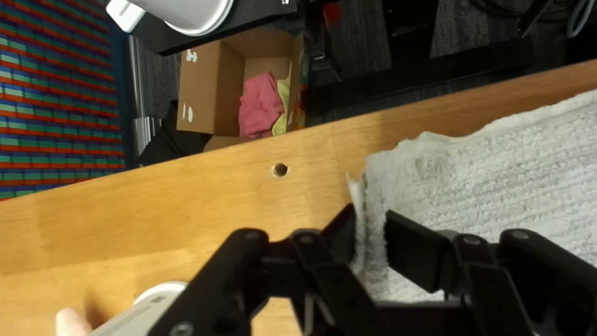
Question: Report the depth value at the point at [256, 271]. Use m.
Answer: 0.108 m.

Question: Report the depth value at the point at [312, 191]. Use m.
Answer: 0.239 m.

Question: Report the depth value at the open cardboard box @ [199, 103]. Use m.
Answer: 1.105 m.

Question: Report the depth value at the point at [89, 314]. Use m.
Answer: 0.299 m.

